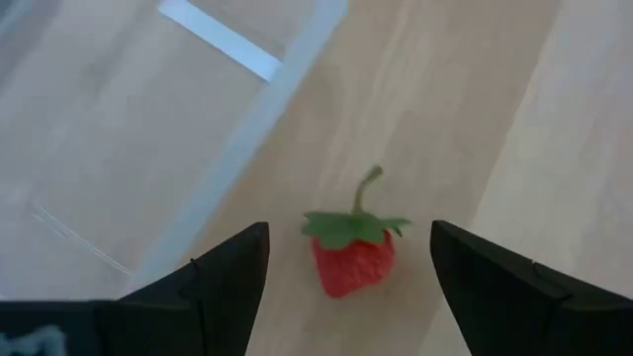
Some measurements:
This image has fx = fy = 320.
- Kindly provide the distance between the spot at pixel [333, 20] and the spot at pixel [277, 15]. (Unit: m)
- 0.028m
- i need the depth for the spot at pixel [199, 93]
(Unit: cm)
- 15.5cm
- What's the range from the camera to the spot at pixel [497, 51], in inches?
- 6.0in
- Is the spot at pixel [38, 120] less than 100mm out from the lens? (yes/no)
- no
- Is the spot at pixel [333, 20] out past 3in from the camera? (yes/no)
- yes
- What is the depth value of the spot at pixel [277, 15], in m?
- 0.160m
